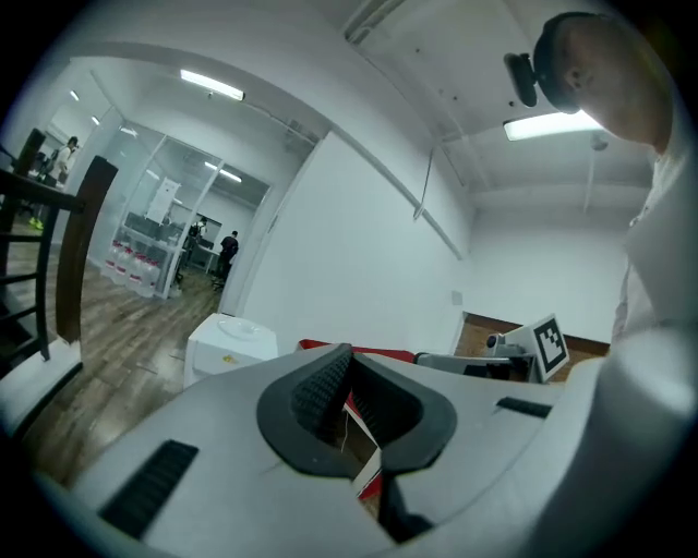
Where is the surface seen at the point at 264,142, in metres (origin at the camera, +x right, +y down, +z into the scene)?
(-1.535, -2.353, 2.296)

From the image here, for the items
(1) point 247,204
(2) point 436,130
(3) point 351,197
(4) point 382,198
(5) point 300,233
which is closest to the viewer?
(5) point 300,233

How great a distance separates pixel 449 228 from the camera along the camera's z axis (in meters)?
1.815

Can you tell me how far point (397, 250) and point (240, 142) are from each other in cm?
317.2

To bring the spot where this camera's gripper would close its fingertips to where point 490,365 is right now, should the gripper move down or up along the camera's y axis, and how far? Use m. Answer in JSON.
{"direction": "down", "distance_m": 0.040}

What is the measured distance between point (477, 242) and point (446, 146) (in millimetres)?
1484

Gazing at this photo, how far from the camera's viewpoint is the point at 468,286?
208.7 centimetres

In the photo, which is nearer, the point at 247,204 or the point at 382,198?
the point at 382,198

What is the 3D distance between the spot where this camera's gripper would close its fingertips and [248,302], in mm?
907

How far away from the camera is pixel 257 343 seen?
1.751 feet

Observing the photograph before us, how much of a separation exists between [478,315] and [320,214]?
234.0 cm

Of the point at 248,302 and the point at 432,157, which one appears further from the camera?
the point at 432,157

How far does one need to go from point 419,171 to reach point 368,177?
2.259 ft

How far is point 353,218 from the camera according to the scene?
1.122 meters

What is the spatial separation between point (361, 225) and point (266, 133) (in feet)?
9.657

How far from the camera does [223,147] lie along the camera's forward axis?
194.3 centimetres

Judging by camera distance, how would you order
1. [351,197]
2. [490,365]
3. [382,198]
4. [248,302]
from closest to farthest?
[490,365], [248,302], [351,197], [382,198]

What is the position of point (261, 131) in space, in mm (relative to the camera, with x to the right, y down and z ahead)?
(-1610, -2576, 2214)

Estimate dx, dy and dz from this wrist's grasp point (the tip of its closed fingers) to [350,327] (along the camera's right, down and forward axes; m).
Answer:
(-0.002, 0.361, 1.090)

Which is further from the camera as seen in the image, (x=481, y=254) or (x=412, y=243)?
(x=481, y=254)

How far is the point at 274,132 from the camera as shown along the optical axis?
234.3 centimetres

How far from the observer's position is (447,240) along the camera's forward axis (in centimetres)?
183.4

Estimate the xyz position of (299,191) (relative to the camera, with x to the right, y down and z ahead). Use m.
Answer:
(-0.301, -0.487, 0.901)

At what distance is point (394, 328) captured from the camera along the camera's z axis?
4.836ft

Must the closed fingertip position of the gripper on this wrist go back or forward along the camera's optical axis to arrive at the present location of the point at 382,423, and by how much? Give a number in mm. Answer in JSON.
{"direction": "back", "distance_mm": 44}

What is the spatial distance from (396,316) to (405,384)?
1.514 m

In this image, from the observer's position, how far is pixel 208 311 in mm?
2251
